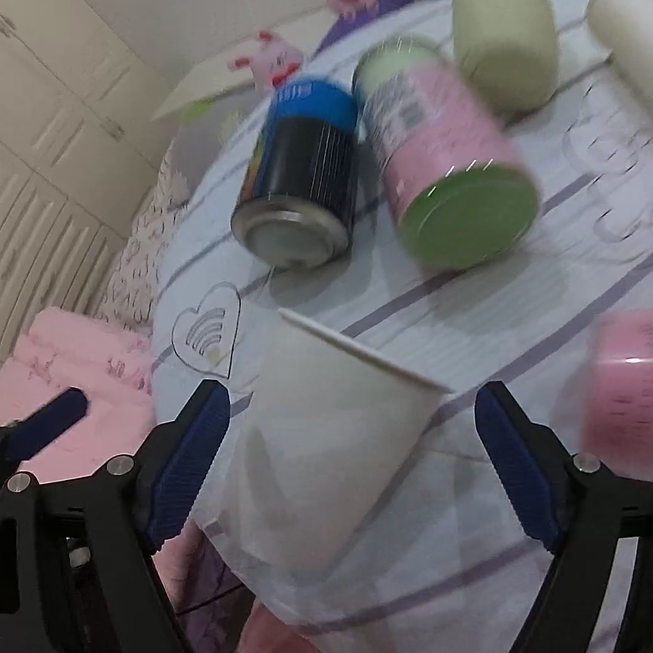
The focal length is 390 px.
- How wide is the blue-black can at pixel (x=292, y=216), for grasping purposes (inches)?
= 2.4
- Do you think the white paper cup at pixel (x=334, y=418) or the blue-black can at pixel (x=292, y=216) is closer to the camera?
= white paper cup
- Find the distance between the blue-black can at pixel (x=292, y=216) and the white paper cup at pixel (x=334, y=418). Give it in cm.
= 10.4
